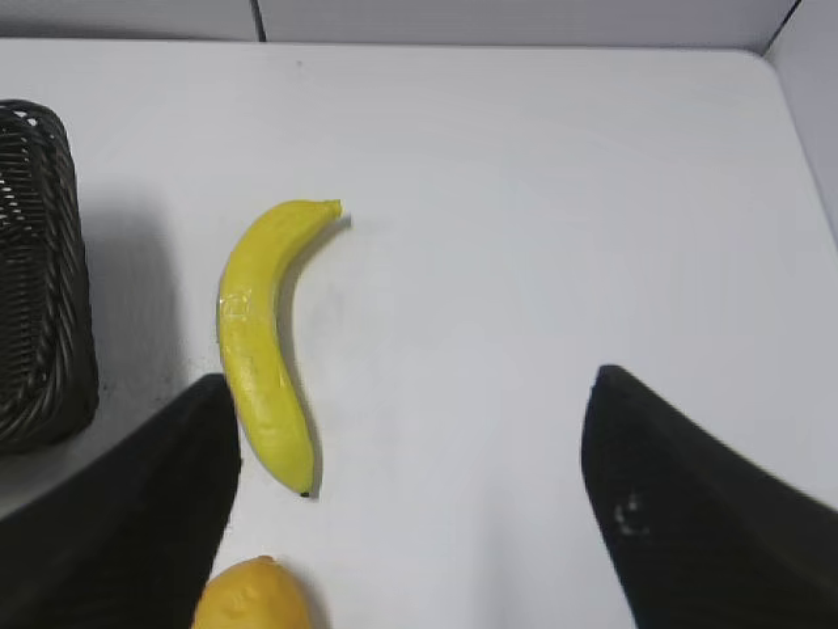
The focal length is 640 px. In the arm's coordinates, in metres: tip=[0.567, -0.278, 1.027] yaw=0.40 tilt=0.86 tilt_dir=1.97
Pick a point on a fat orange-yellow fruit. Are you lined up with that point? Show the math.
Fat orange-yellow fruit: pixel (254, 595)
Spot straight below the gripper: (413, 528)
Offset right in the picture ≈ -0.070 m
Offset up in the picture ≈ -0.029 m
Picture right, in the arm's axes = (cos(yaw), sin(yaw)) = (cos(0.40), sin(0.40)) = (0.921, 0.389)
Picture up, in the arm's axes = (-sin(yaw), cos(yaw)) = (-0.389, 0.921)
Move = offset right × picture right + offset up × picture up = -0.070 × (0.921, 0.389) + (-0.029) × (-0.389, 0.921) = (-0.053, -0.054) m
Target = tip + move = (0.567, -0.278) + (-0.053, -0.054) = (0.514, -0.332) m
Distance to move = √((-0.053)² + (-0.054)²) = 0.076 m
Lined up (within 0.02 m)? 0.076 ≥ 0.02, so no
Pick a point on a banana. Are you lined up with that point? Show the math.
Banana: pixel (271, 418)
Spot straight below the gripper: (413, 528)
Offset right in the picture ≈ -0.071 m
Offset up in the picture ≈ 0.052 m
Picture right, in the arm's axes = (cos(yaw), sin(yaw)) = (cos(0.40), sin(0.40)) = (0.921, 0.389)
Picture up, in the arm's axes = (-sin(yaw), cos(yaw)) = (-0.389, 0.921)
Move = offset right × picture right + offset up × picture up = -0.071 × (0.921, 0.389) + 0.052 × (-0.389, 0.921) = (-0.086, 0.020) m
Target = tip + move = (0.567, -0.278) + (-0.086, 0.020) = (0.481, -0.258) m
Distance to move = √((-0.086)² + 0.020²) = 0.088 m
Lined up (within 0.02 m)? 0.088 ≥ 0.02, so no
